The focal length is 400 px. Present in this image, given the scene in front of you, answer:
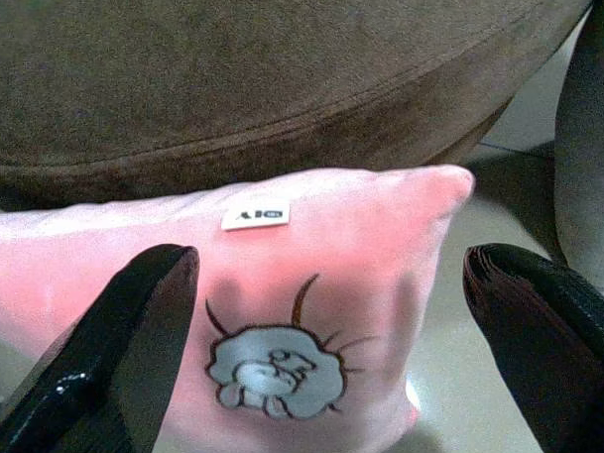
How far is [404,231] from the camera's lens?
17.4 centimetres

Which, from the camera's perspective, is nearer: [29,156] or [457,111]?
[29,156]

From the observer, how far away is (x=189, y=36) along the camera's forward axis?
19.1cm

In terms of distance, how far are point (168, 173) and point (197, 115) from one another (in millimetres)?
36

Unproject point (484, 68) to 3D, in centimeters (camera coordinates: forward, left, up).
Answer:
(23.4, -10.6, 9.2)

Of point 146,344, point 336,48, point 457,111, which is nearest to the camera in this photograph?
point 146,344

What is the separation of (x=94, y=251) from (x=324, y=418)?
0.152 meters

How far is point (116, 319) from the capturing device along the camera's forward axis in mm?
68

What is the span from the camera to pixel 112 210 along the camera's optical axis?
0.211 m

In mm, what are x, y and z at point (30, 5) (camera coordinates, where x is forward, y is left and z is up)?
(207, 140, 114)

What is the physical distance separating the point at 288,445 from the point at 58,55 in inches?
9.87

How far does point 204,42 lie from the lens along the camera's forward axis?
0.625ft

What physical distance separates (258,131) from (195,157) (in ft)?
0.114

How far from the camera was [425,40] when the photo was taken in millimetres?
201

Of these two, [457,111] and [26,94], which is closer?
[26,94]

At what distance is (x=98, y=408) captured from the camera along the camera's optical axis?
0.196 ft

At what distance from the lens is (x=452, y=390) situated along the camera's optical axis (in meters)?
0.457

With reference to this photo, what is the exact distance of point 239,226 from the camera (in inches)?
7.10

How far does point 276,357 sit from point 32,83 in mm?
184

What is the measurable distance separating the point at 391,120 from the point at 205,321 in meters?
0.143

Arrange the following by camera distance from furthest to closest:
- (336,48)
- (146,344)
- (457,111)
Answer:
(457,111) → (336,48) → (146,344)

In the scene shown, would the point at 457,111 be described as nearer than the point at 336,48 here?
No

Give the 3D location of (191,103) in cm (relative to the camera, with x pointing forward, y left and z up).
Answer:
(19.5, 5.4, 6.0)
